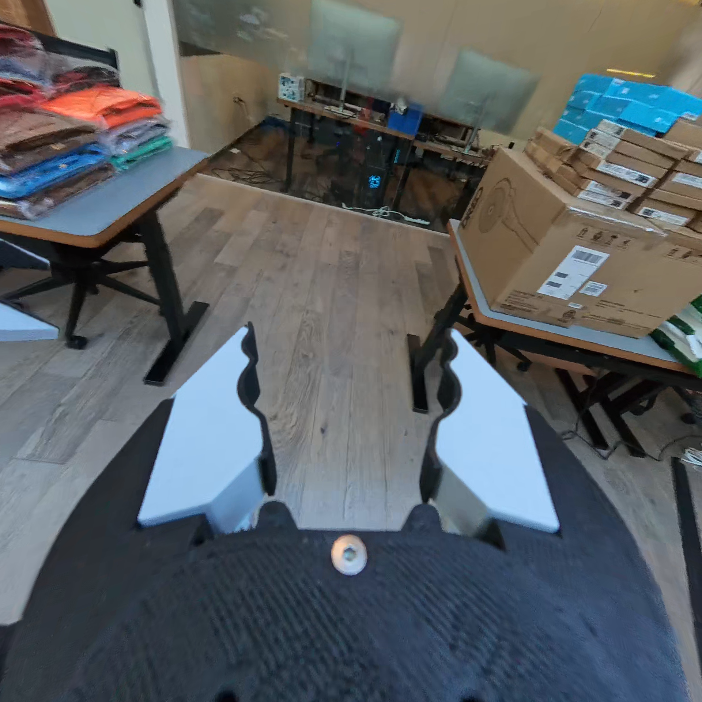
closest to lens, the point at (424, 282) or the point at (309, 666): point at (309, 666)
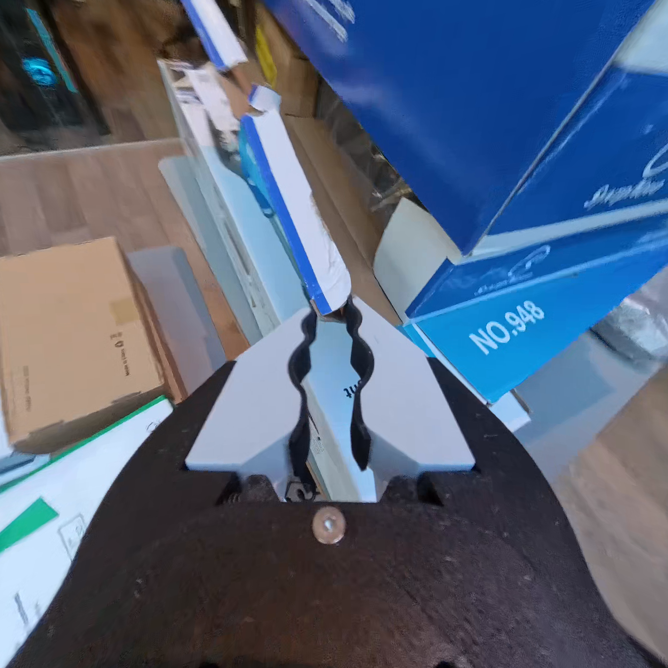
closest to lens, the point at (333, 188) or the point at (462, 72): point at (462, 72)
